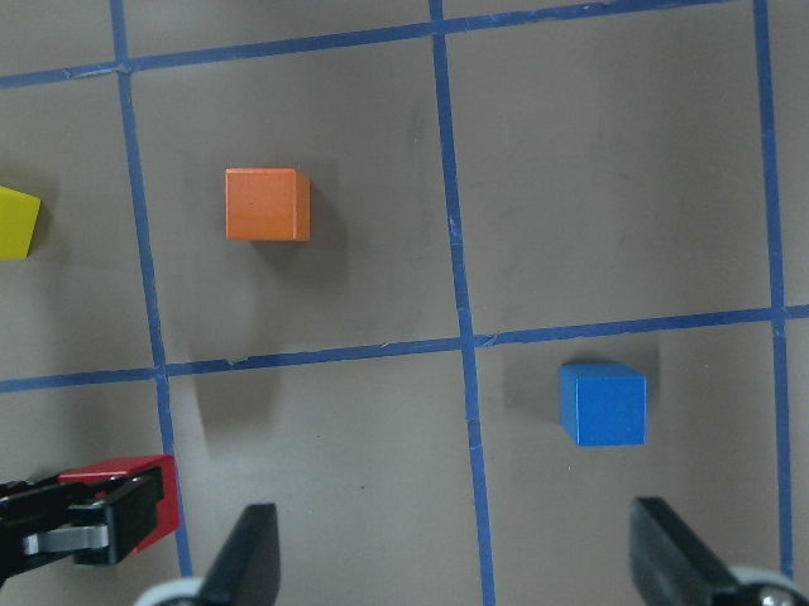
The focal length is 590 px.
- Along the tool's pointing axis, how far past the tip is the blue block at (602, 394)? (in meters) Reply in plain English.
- For the fingertips to be even with the blue block at (602, 394), the arm must advance 0.245m.
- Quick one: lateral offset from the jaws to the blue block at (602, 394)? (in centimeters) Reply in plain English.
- The horizontal offset in the image from the tool tip to the blue block at (602, 394) is 12.2cm to the right.
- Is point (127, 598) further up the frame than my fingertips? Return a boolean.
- False.
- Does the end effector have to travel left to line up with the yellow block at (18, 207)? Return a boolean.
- True
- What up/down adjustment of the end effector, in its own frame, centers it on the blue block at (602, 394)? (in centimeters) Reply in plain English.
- The up/down offset of the blue block at (602, 394) from the tool axis, in the end effector's frame, is 3.3cm down.
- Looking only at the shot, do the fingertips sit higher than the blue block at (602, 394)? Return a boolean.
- False.
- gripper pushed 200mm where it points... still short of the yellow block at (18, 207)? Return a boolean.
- True
